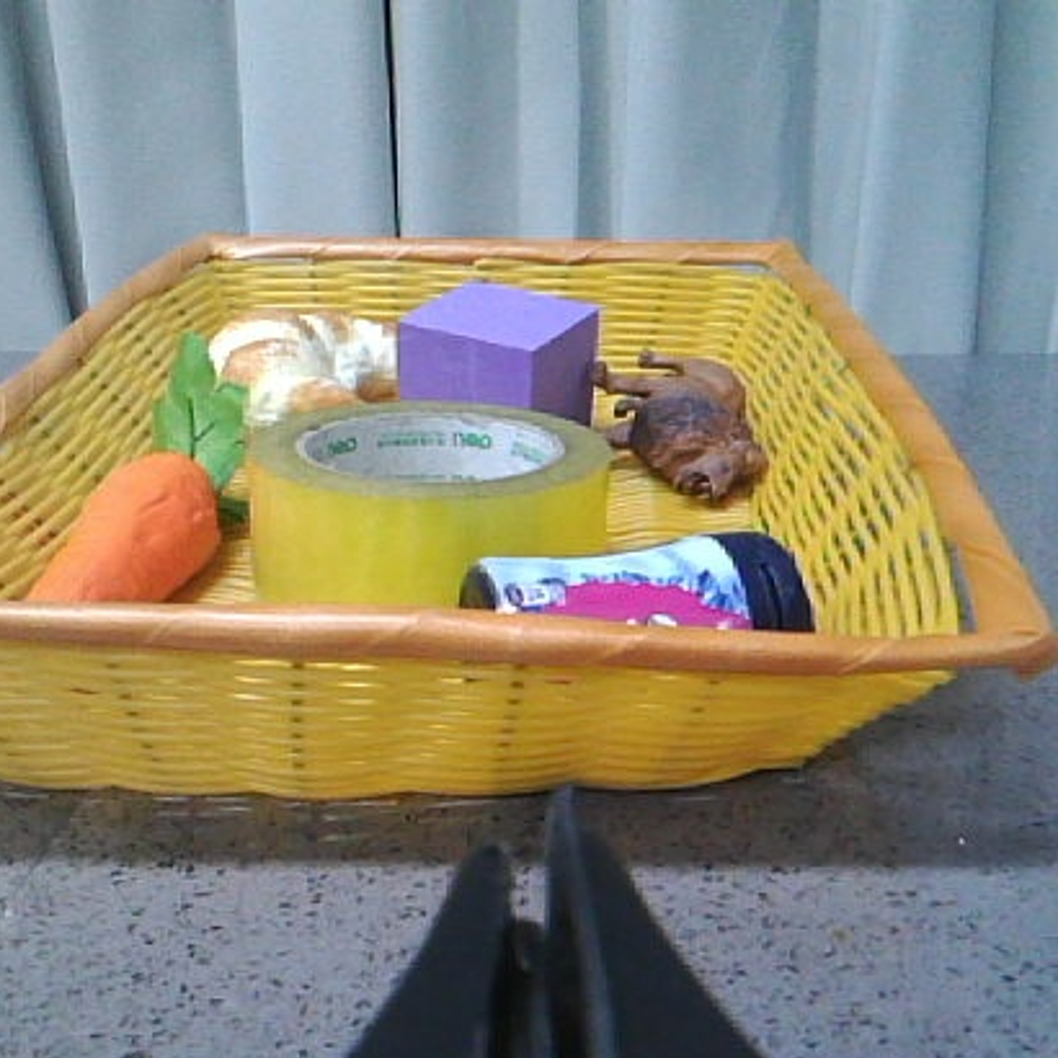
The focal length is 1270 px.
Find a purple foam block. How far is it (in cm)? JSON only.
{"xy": [496, 349], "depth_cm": 46.5}
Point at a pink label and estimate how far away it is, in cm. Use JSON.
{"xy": [643, 597], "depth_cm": 29.6}
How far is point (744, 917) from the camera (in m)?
0.267
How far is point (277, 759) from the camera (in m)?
0.281
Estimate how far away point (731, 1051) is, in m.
0.078
